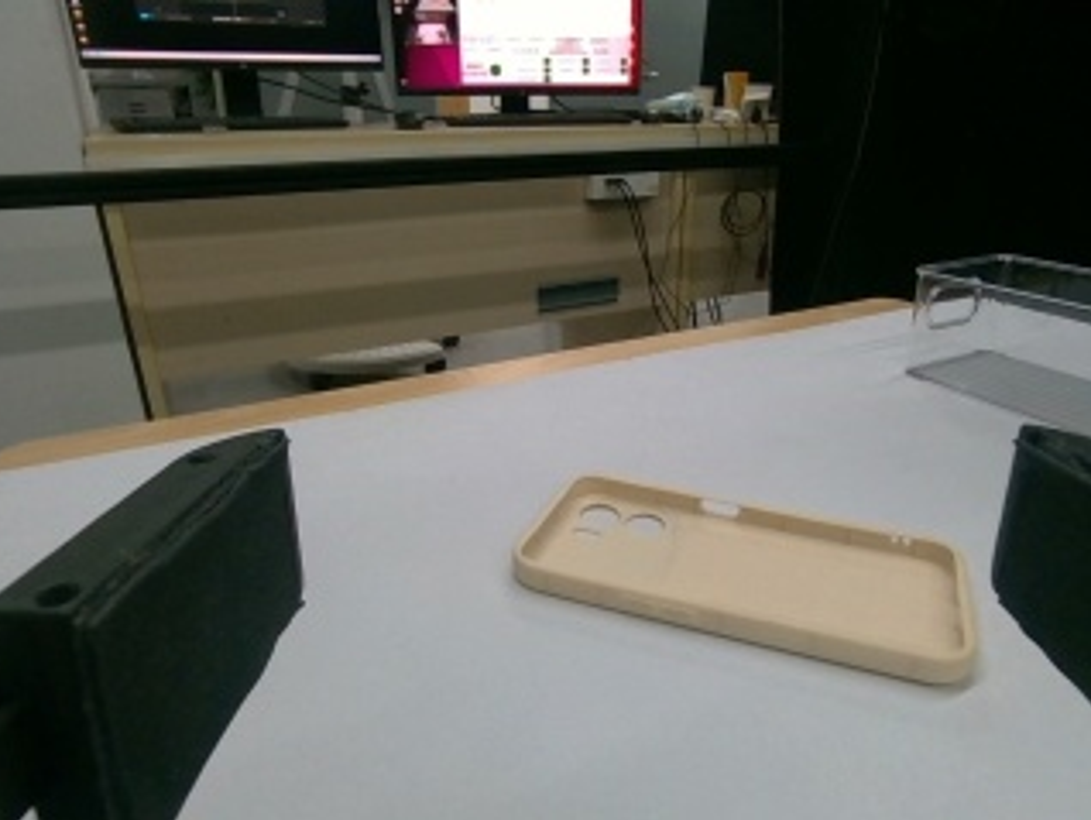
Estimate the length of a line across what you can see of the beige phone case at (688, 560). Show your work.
Real span ≈ 17.1 cm
Endpoints: (532, 528), (975, 621)
Span in the image = √((975 - 532)² + (621 - 528)²) = 453 px
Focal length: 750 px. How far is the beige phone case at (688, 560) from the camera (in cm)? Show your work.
Distance = focal length · real span / span in the image = 750 · 17.1 / 453 = 28.3 cm
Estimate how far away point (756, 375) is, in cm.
51.5
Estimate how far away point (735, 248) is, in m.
1.842
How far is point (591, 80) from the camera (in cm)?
183.9
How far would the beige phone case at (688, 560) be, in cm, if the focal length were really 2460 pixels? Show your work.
Distance = focal length · real span / span in the image = 2460 · 17.1 / 453 = 92.9 cm
